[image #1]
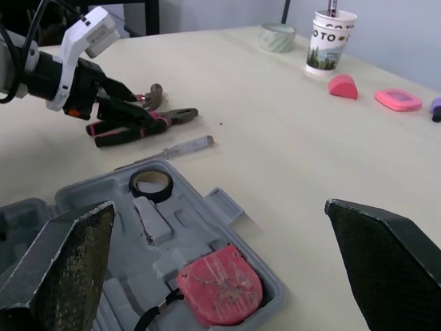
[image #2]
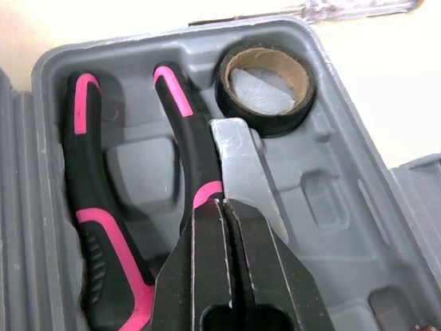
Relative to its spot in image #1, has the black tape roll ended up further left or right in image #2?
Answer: right
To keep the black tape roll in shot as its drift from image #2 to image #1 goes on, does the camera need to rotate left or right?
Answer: left
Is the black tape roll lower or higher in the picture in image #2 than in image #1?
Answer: higher
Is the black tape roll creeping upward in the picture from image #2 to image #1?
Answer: no
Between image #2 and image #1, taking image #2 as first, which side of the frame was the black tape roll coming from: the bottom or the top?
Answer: the top
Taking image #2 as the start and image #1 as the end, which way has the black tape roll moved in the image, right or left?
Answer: left
